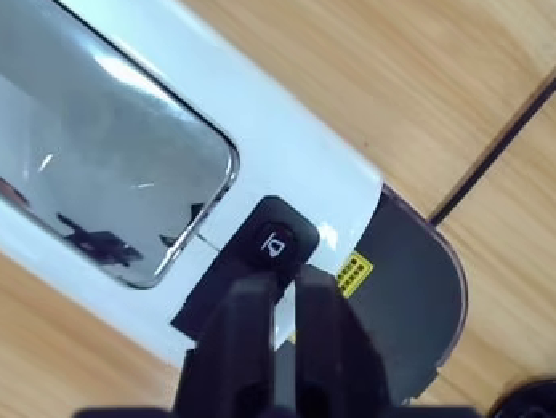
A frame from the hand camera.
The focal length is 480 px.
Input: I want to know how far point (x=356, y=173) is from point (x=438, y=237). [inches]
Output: Close to 2.3 in.
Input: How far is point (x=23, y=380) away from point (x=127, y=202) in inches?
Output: roughly 11.7 in
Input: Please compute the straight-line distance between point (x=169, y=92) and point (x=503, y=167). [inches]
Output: ~11.7 in
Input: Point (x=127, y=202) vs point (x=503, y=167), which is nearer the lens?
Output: Point (x=127, y=202).
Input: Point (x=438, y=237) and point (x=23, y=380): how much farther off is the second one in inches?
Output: It's 6.3 in farther away.
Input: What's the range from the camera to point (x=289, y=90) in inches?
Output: Roughly 13.8 in from the viewpoint.
